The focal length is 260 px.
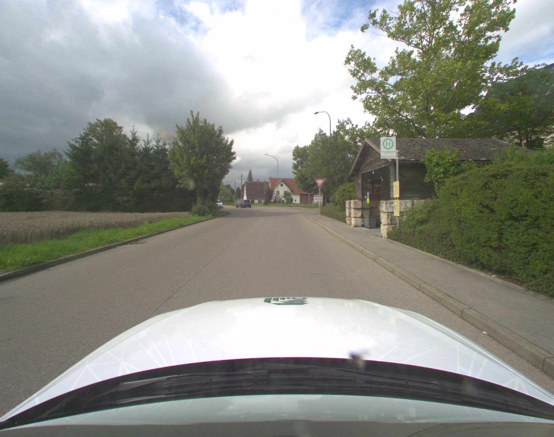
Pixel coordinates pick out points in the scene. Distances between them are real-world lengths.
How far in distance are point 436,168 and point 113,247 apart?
10.8 metres

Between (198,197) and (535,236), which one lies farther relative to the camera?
(198,197)

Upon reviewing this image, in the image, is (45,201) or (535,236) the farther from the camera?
(45,201)

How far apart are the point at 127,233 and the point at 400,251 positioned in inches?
410

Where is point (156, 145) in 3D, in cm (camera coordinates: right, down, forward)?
(-1278, -763, 2763)

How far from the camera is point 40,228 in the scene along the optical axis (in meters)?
8.71

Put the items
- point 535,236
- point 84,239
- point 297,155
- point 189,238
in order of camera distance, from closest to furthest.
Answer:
point 535,236 → point 84,239 → point 189,238 → point 297,155

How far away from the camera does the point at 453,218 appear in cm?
497

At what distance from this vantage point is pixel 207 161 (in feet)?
74.5

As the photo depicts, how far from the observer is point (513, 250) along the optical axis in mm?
3865

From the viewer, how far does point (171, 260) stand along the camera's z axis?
7004 mm

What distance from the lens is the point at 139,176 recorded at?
89.5 feet

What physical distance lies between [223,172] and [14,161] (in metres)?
60.1

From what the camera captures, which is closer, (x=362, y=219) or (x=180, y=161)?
(x=362, y=219)

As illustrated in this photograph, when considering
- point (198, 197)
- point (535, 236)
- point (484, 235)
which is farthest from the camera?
point (198, 197)

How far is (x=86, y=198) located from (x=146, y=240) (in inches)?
813

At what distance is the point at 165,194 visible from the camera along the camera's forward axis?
89.7 feet

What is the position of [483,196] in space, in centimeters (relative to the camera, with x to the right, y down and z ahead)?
(339, -37, 424)

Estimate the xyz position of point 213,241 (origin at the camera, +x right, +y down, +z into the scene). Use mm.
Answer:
(-2394, 857, 10120)

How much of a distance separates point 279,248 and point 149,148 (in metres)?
24.9

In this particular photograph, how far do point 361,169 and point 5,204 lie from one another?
3251 cm

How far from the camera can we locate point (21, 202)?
25611 millimetres

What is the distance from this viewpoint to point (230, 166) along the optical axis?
25.8 m
